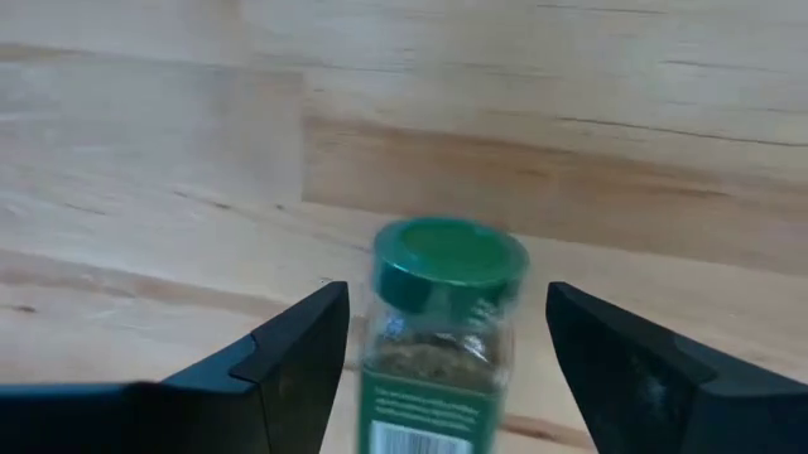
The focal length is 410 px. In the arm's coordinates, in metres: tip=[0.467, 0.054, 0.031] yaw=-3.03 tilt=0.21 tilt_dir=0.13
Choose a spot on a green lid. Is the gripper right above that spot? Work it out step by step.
Green lid: pixel (450, 257)
Where the gripper would land: (451, 297)
Gap right in the image ≈ -0.002 m
Gap up in the image ≈ 0.007 m
Image right, in the arm's axes = (cos(yaw), sin(yaw)) = (cos(-3.03), sin(-3.03)) = (-0.994, -0.111)
Image up, in the arm's axes = (-sin(yaw), cos(yaw)) = (0.111, -0.994)
Move = gap right × image right + gap up × image up = -0.002 × (-0.994, -0.111) + 0.007 × (0.111, -0.994) = (0.003, -0.007) m
Goal = tip + move = (0.467, 0.054) + (0.003, -0.007) = (0.470, 0.047) m
Length of the move = √(0.003² + (-0.007)²) = 0.008 m
Lined up (within 0.02 m)? 0.008 < 0.02, so yes
